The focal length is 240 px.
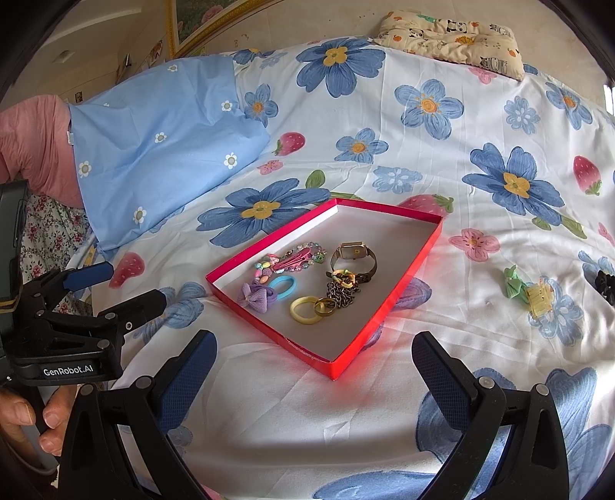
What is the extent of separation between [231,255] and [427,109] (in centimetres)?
57.0

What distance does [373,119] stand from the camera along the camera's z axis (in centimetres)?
53.9

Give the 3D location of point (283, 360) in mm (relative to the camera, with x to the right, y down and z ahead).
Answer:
(-24, 83, 189)

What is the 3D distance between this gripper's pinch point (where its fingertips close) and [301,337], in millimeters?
97

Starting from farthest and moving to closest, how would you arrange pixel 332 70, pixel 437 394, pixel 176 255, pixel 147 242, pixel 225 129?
1. pixel 225 129
2. pixel 332 70
3. pixel 147 242
4. pixel 176 255
5. pixel 437 394

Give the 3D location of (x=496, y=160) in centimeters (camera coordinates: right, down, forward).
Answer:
(46.1, -25.6, 41.7)

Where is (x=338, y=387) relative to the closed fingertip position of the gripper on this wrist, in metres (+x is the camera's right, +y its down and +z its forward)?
(0.019, 0.058, 0.033)

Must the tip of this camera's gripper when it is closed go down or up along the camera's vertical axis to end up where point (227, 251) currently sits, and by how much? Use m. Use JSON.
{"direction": "up", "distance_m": 0.056}

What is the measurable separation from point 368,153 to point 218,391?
603mm

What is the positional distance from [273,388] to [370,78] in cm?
69.0

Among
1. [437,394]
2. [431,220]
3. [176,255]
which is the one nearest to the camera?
[437,394]

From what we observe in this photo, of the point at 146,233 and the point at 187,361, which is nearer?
the point at 187,361

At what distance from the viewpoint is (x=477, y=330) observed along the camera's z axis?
0.594 feet

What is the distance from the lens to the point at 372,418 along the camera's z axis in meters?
0.13

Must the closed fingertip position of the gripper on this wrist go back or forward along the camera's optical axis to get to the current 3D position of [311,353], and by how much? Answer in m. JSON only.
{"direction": "forward", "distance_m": 0.042}

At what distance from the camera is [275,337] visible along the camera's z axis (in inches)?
8.00

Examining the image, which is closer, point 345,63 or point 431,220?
point 431,220

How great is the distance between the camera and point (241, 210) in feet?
1.65

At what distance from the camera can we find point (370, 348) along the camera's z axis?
0.631 feet

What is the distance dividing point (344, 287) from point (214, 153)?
59.8 centimetres

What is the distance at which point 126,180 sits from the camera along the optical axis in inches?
20.23

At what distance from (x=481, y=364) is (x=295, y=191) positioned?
0.49 m

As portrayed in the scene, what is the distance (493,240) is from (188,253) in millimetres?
502

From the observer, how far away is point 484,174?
435mm

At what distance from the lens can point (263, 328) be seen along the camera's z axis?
210mm

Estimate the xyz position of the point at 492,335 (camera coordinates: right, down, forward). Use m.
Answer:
(0.171, 0.069, 0.169)

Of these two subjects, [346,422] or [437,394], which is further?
[346,422]
